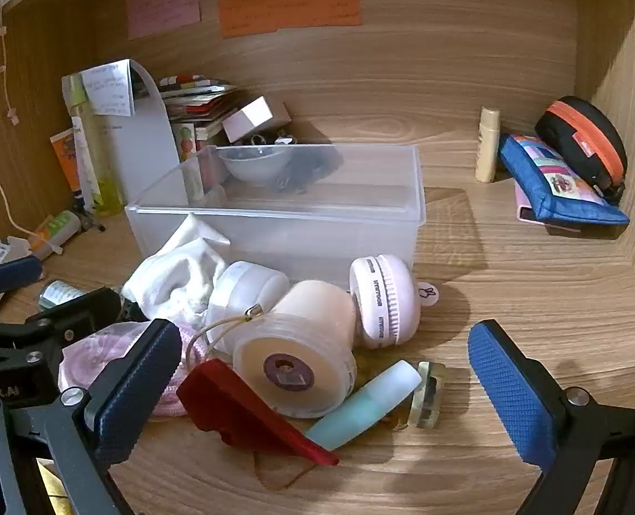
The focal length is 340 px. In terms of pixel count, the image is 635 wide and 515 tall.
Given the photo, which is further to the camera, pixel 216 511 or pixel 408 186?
pixel 408 186

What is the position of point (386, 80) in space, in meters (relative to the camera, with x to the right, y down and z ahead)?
(0.095, -0.240, 0.416)

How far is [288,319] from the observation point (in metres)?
0.17

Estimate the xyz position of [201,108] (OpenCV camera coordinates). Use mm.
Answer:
(-145, -182, 378)

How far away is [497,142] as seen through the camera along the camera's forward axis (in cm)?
38.0

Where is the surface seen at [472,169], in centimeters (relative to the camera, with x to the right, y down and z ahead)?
(22.9, -12.7, 45.7)

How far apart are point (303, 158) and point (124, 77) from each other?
0.764ft

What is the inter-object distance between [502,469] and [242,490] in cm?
14.3

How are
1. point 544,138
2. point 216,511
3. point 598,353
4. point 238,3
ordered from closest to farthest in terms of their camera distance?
point 216,511
point 598,353
point 544,138
point 238,3

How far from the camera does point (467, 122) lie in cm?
42.4

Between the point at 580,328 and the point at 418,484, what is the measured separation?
0.18m

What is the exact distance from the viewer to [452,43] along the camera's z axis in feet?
1.19

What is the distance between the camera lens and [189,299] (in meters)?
0.23

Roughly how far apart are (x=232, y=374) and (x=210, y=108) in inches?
14.44

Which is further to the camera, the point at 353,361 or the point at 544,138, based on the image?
the point at 544,138

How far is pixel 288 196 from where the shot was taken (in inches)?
16.58

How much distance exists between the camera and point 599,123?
0.820ft

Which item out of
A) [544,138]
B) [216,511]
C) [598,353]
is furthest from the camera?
[544,138]

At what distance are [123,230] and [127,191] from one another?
0.287ft

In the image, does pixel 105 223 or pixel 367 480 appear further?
pixel 105 223

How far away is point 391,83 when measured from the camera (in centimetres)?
41.7

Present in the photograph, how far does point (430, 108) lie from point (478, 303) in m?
0.30

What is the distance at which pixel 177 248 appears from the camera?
25.0cm
